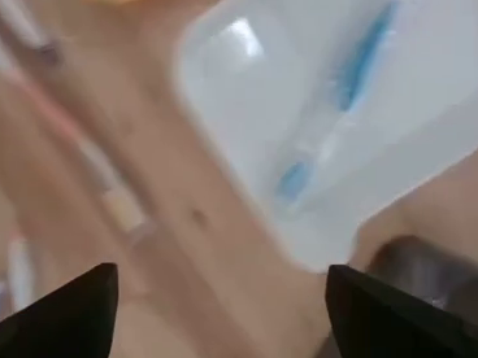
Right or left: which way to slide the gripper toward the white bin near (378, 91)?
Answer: Right, that's it.
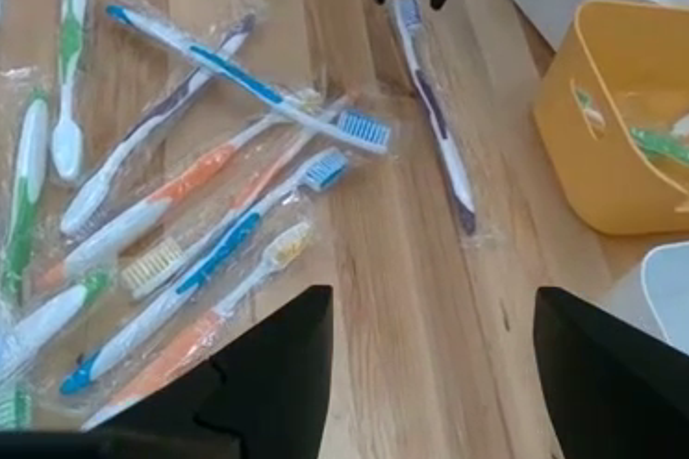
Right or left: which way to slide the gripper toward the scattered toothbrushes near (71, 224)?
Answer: Left, that's it.
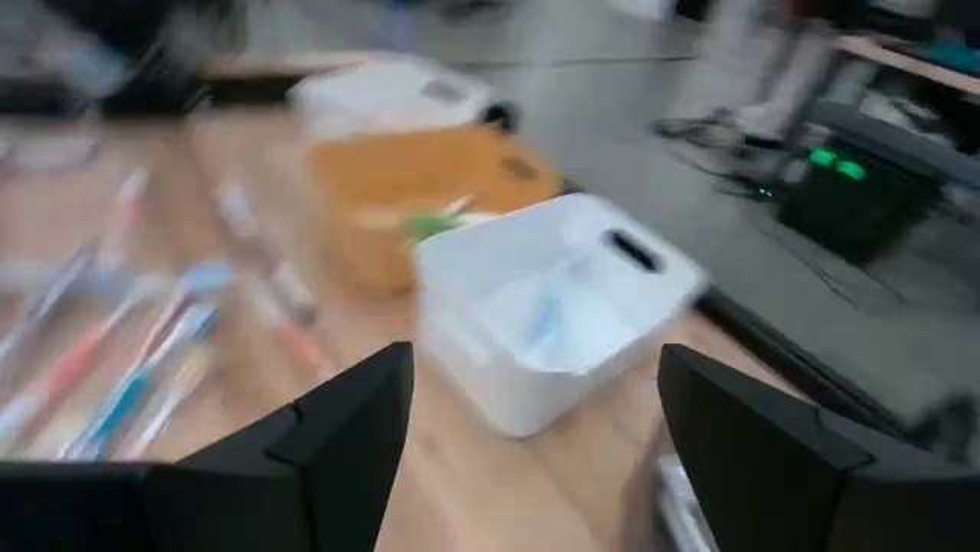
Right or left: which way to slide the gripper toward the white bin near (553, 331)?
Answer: Right, that's it.
